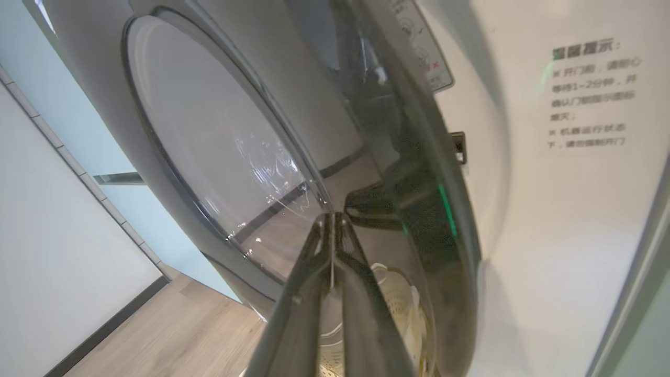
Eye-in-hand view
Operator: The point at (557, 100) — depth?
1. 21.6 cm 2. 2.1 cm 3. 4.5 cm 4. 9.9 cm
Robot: 4. 9.9 cm
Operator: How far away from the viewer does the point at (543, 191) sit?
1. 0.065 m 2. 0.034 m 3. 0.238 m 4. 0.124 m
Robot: 4. 0.124 m
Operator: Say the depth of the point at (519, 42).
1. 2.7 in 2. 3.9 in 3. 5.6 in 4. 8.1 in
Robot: 2. 3.9 in
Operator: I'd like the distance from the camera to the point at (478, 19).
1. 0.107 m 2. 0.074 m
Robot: 1. 0.107 m
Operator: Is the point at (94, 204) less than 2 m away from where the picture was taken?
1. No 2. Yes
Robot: 2. Yes
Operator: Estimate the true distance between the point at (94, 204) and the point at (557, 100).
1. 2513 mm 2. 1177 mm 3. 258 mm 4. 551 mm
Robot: 2. 1177 mm
